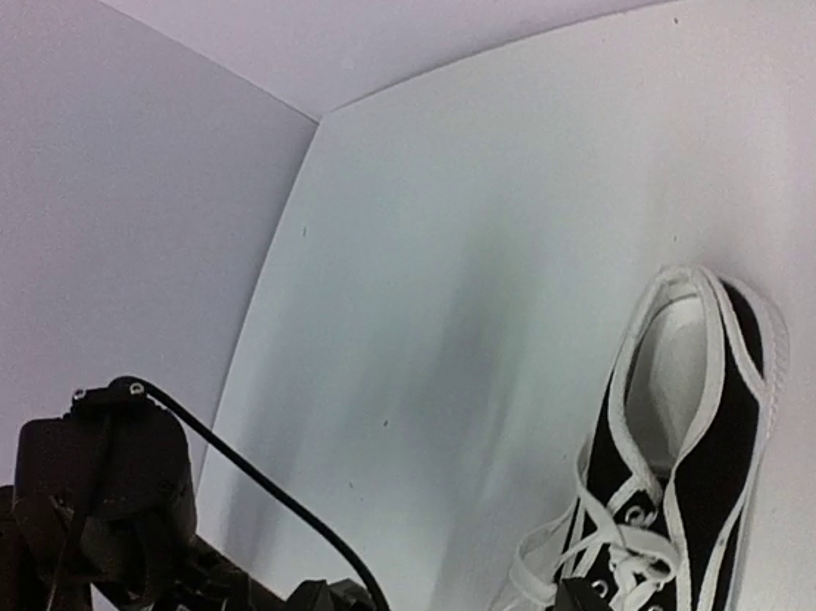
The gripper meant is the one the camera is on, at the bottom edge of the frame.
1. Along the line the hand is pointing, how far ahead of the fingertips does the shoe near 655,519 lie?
6.4 centimeters.
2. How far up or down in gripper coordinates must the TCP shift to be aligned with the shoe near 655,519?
4.7 centimeters down.
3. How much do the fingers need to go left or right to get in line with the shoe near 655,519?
8.0 centimeters right.
